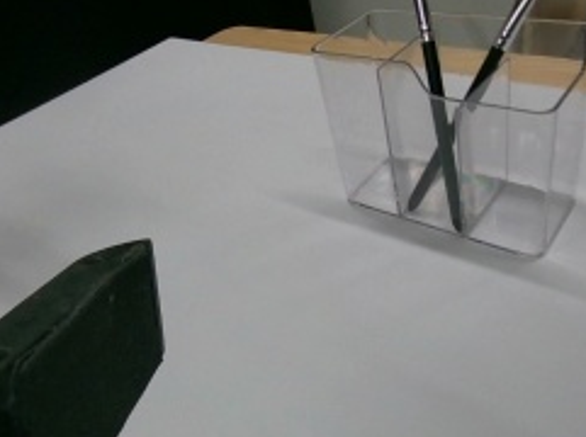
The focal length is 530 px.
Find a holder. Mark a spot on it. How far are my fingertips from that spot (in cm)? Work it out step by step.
Where the fingertips would meet: pixel (395, 256), depth ≈ 11.2 cm
Holder: pixel (516, 122), depth ≈ 22.5 cm
Forward = object depth - fingertip depth = 22.5 - 11.2 = 11.3 cm
Right of the fingertips ≈ 6.1 cm
Down from the fingertips ≈ -5.0 cm
Distance = √(forward² + right² + down²) = √(11.3² + 6.1² + (-5.0)²) = 13.8 cm
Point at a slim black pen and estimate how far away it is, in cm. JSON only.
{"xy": [470, 98], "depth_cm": 25.4}
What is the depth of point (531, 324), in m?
0.24
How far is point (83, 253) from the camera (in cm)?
34.1
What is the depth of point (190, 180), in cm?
39.2
